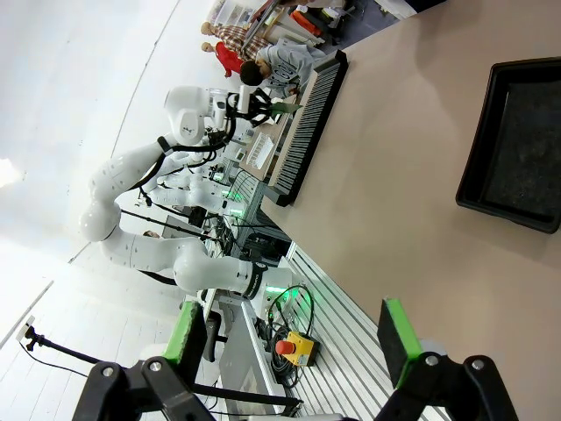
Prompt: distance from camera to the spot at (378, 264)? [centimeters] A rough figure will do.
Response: 47 centimeters

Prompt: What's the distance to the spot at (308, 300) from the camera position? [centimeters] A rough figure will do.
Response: 93 centimeters

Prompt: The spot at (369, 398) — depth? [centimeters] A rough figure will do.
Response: 56 centimeters

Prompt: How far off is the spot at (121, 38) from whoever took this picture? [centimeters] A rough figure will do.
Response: 408 centimeters

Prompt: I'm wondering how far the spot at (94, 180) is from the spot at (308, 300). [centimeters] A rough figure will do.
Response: 73 centimeters

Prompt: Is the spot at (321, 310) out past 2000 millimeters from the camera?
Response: no

